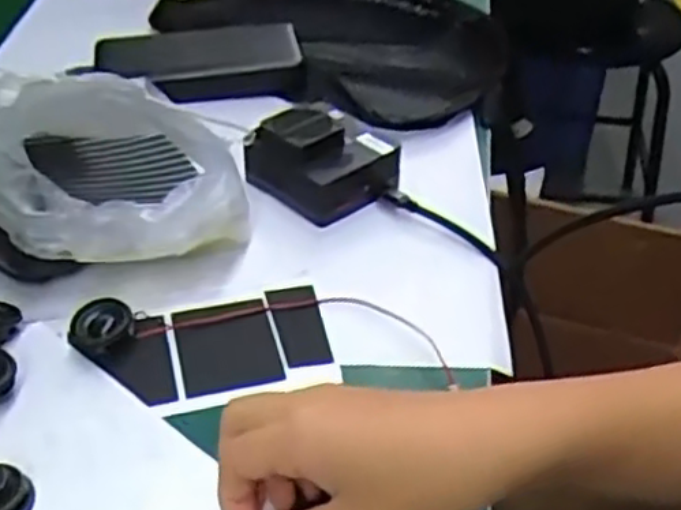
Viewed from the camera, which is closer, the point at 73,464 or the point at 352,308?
the point at 73,464

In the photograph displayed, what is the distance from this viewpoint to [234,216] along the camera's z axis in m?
0.482

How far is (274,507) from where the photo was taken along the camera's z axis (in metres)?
0.368

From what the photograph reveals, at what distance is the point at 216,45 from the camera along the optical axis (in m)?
0.642

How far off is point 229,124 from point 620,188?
1.462 metres

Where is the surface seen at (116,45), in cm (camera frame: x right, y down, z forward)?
(-16.9, -15.8, 65.9)

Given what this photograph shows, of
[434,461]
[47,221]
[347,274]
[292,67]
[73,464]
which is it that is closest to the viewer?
[434,461]

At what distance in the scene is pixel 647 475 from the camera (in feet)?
1.080

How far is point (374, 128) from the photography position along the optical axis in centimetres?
57.0

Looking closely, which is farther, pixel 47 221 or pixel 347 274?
pixel 347 274

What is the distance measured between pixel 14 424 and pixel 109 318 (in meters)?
0.068

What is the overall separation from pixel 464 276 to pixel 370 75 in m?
0.228

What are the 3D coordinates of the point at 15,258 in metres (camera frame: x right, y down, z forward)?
(-0.169, 0.002, 0.449)

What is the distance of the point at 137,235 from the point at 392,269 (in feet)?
0.491

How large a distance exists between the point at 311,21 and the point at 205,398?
0.466 metres

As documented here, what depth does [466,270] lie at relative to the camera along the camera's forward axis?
1.660 ft

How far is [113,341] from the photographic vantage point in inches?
16.54

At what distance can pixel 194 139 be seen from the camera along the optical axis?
0.456m

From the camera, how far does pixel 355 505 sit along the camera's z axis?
31.3cm

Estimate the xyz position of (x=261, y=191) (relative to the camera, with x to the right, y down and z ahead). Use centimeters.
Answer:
(-5.1, -4.0, 55.2)

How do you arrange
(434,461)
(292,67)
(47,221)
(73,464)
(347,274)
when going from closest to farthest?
(434,461) < (73,464) < (47,221) < (347,274) < (292,67)

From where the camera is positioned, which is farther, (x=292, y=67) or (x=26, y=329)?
(x=292, y=67)
